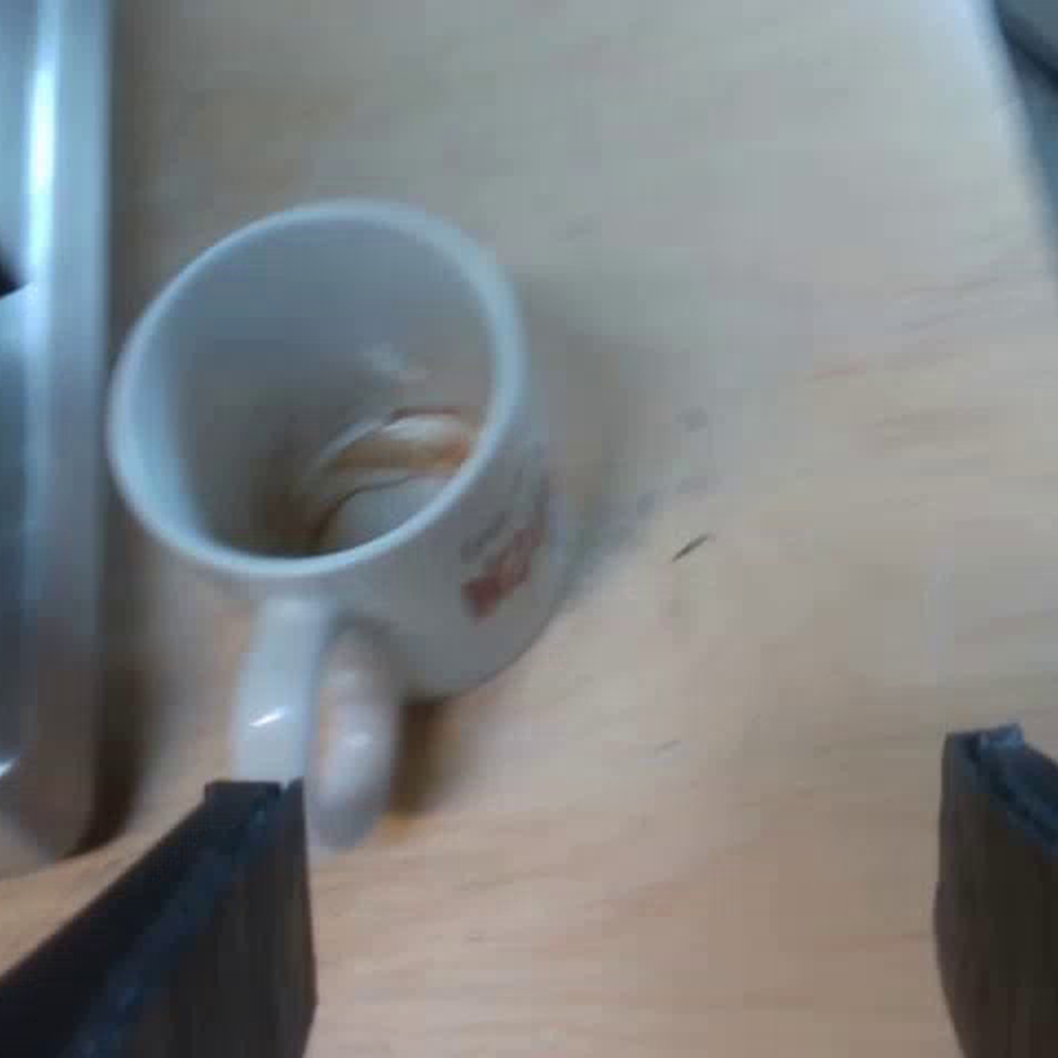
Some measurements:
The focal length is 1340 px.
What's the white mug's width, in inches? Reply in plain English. The white mug is approximately 3.1 inches in width.
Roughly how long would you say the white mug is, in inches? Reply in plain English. Measured along its longest side, the white mug is about 4.7 inches.
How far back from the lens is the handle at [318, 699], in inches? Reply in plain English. From the lens, the handle at [318, 699] is about 10.5 inches away.
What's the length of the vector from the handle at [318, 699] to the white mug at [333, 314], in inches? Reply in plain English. Between the handle at [318, 699] and the white mug at [333, 314], the distance is 3.8 inches.
